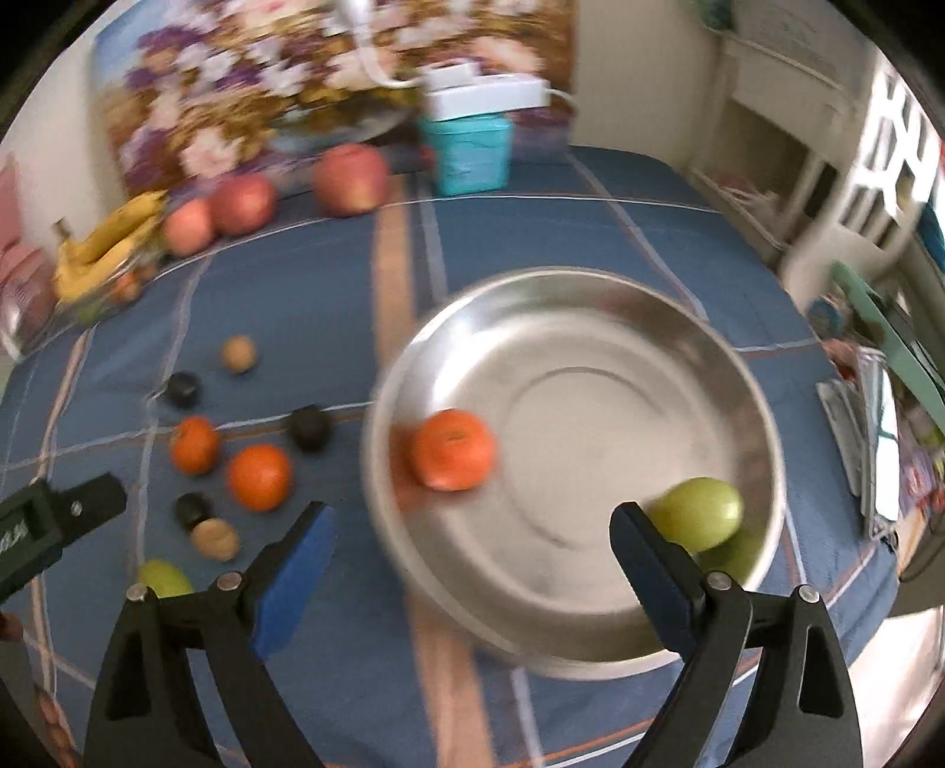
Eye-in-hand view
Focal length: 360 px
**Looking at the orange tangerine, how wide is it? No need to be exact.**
My estimate is 45 millimeters.

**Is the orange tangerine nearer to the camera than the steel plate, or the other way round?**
It looks like the orange tangerine is nearer.

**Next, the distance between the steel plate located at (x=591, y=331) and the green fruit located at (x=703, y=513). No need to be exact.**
About 153 millimeters, straight-line.

